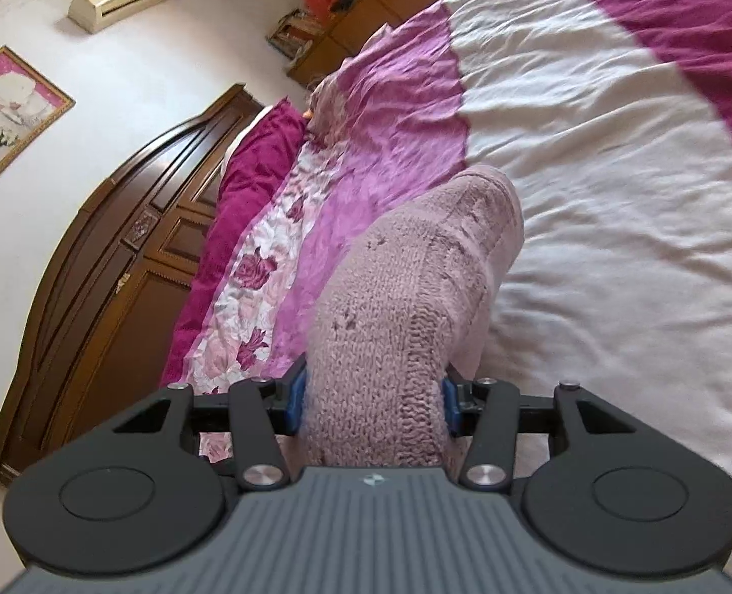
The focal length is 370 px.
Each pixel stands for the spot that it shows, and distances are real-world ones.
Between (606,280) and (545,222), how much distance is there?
93mm

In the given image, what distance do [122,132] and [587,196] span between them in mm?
1661

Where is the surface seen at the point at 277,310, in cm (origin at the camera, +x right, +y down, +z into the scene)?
(-16.1, 2.6, 67.5)

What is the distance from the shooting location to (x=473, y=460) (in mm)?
63

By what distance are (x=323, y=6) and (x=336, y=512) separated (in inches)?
98.38

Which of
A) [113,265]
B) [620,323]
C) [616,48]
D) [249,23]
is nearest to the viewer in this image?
[620,323]

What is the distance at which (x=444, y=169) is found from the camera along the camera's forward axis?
0.470 meters

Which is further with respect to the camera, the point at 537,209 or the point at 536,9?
the point at 536,9

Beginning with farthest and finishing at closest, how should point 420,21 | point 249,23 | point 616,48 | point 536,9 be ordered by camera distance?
1. point 249,23
2. point 420,21
3. point 536,9
4. point 616,48

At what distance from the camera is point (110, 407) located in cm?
87.2

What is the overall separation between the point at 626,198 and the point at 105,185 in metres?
1.489

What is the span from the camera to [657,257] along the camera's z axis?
0.619 feet

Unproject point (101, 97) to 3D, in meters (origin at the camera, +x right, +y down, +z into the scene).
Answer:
(-1.185, -0.856, 1.183)

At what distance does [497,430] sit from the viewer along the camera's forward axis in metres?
0.073

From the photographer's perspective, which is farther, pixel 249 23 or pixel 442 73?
pixel 249 23

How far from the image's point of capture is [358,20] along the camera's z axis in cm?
171.2

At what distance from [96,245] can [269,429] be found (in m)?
1.343

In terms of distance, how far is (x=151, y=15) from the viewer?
4.814 ft

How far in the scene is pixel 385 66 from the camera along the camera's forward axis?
31.99 inches

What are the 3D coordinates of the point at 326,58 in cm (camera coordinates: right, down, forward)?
(-24.8, -143.4, 194.0)

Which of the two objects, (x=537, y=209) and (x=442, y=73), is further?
(x=442, y=73)

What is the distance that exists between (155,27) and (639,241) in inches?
94.06

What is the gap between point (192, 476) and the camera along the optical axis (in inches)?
2.14
